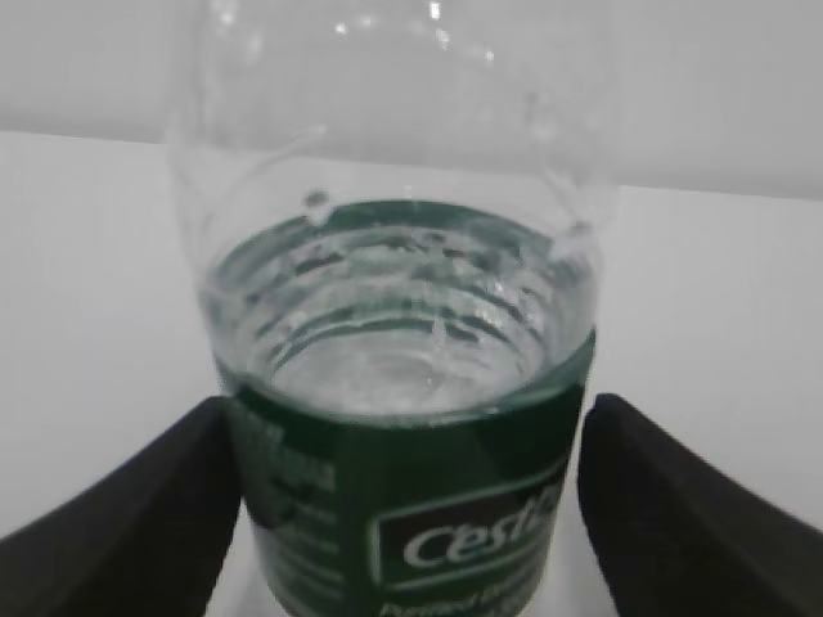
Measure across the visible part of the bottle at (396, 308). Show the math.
Physical size ~ 14.5 cm
Endpoints: (202, 308), (594, 308)
Size in the image = 594 - 202 = 392 px
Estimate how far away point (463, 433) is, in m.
0.08
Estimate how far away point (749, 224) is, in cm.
28.3
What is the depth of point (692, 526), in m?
0.08
